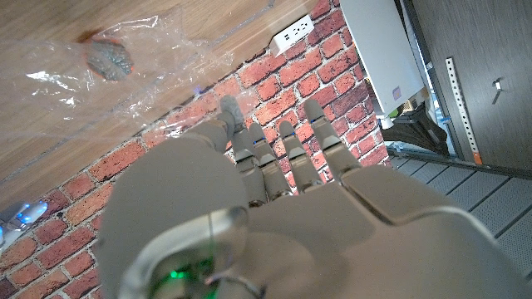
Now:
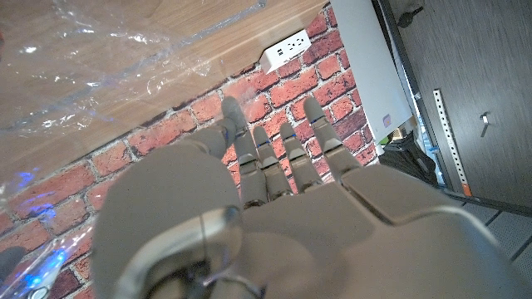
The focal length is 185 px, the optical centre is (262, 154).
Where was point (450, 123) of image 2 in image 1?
[462, 91]
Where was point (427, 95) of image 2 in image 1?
[439, 65]
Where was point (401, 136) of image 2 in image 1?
[411, 108]
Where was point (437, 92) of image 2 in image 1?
[450, 60]
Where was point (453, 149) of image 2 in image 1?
[464, 119]
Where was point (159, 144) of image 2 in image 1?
[190, 122]
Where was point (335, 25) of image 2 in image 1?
[338, 5]
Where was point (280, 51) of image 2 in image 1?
[287, 36]
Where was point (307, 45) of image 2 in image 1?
[310, 28]
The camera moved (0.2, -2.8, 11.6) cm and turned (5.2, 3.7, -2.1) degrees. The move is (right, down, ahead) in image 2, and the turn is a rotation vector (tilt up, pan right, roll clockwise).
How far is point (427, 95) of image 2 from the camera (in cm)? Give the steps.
Same point in image 1: (439, 65)
Lens distortion: small, but non-square pixels can throw off triangulation
Depth by eye ≈ 139.9 cm
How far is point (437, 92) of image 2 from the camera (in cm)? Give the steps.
Same point in image 1: (450, 60)
Lens distortion: small, but non-square pixels can throw off triangulation
Depth by eye ≈ 133.1 cm
